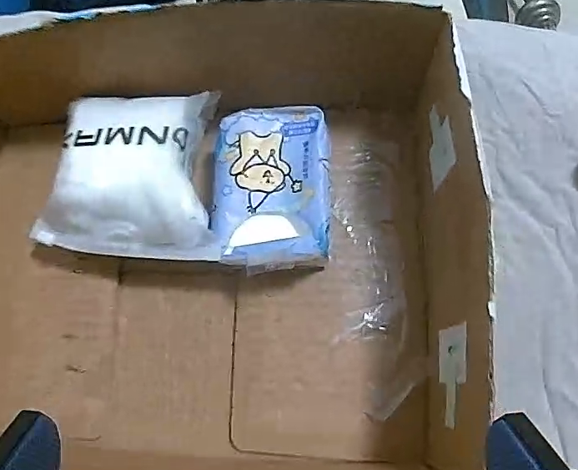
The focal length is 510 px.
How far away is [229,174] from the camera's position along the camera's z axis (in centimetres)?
31.6

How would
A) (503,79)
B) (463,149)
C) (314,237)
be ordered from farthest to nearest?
(503,79)
(314,237)
(463,149)

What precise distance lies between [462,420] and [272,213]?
0.163 metres

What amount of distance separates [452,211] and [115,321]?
0.223 meters

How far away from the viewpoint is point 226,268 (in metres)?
0.335

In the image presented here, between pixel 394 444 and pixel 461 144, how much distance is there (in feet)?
0.593

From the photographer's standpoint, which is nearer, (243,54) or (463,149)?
(463,149)

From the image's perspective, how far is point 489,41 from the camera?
0.379 metres

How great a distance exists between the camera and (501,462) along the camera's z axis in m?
0.096

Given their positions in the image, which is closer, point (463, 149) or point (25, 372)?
point (463, 149)

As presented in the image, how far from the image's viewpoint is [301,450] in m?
0.294

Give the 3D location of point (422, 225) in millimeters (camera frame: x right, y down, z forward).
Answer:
(89, -7, 334)

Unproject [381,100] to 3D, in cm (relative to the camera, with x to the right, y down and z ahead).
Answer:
(6.6, -9.6, 35.4)

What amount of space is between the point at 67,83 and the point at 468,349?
30.4 centimetres

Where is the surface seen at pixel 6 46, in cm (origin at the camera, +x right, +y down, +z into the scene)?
(-18.1, -12.5, 28.1)

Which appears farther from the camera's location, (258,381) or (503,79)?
(503,79)

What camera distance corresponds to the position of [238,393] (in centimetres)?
30.7

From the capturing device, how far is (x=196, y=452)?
11.75 inches

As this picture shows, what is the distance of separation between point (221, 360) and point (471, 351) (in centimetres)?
15.9

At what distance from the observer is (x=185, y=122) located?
308 millimetres

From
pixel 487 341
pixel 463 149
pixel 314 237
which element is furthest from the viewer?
pixel 314 237

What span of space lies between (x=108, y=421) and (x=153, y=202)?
14.5 cm

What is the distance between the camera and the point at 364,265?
33.0cm
